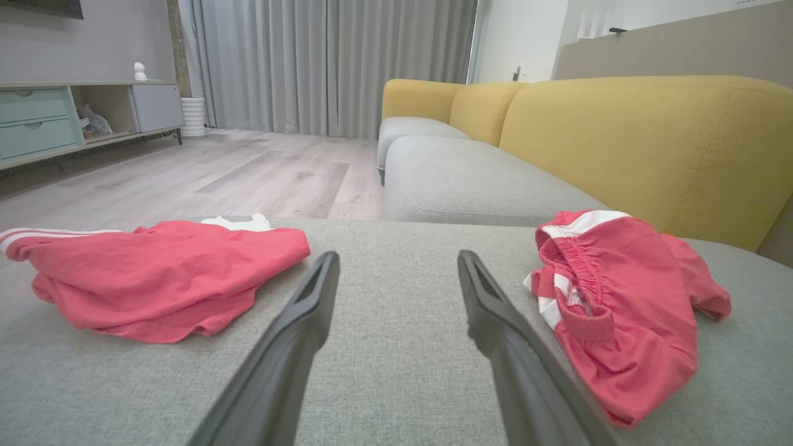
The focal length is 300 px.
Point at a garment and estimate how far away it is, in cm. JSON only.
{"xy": [626, 355], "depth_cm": 20.1}
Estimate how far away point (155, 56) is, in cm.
254.0
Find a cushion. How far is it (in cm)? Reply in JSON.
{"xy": [458, 181], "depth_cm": 77.3}
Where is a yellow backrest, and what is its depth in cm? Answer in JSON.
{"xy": [670, 144], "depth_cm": 66.5}
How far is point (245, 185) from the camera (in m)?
1.72
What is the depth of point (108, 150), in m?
2.15
